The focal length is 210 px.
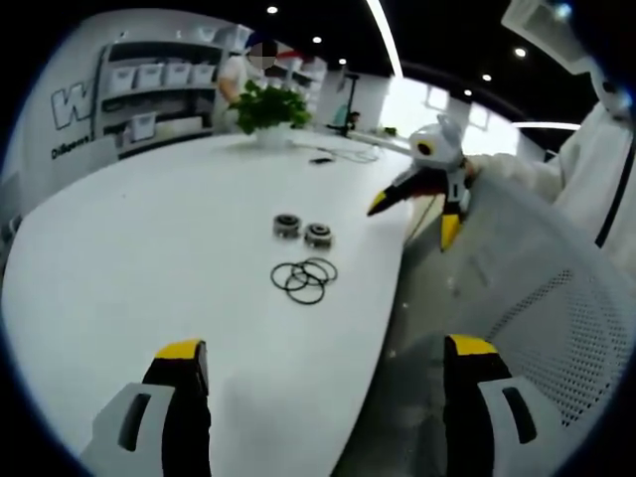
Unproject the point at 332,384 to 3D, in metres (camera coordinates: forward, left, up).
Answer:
(0.144, -0.008, -0.113)

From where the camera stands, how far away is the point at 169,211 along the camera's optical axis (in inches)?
12.05

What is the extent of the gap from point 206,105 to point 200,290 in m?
3.16

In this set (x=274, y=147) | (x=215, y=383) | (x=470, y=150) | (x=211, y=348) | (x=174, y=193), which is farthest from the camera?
(x=470, y=150)

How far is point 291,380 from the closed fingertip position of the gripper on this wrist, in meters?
0.06

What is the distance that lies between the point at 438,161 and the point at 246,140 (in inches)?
40.18

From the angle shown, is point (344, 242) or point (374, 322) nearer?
point (374, 322)

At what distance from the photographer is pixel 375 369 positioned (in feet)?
0.53

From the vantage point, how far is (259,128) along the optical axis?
29.46 inches

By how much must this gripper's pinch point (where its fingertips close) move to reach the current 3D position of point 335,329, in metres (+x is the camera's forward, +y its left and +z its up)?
(0.075, -0.008, -0.023)

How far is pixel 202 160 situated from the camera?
1.939ft

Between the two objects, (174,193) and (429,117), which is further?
(429,117)

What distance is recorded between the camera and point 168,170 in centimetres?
48.9

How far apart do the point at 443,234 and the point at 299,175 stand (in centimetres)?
42.4

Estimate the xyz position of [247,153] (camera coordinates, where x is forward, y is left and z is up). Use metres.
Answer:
(0.722, 0.288, 0.348)

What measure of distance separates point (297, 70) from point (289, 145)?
10.291ft

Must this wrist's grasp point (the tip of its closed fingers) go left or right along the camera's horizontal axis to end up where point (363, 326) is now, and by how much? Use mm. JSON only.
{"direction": "right", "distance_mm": 37}

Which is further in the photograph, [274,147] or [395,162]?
[395,162]

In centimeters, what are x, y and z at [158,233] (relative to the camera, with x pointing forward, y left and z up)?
(25.2, 25.2, 1.7)

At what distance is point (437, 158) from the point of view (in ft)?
0.84

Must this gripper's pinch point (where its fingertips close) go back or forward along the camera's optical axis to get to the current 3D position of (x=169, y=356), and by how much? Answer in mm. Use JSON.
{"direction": "back", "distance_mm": 47}

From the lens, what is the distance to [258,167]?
574 mm

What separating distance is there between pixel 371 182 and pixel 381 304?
19.11 inches

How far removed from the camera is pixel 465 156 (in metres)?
0.28

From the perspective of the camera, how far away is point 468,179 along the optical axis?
0.27 m

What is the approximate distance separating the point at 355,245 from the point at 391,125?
17.342 feet

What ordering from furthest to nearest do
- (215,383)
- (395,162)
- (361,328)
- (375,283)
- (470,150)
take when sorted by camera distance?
(470,150) → (395,162) → (375,283) → (361,328) → (215,383)
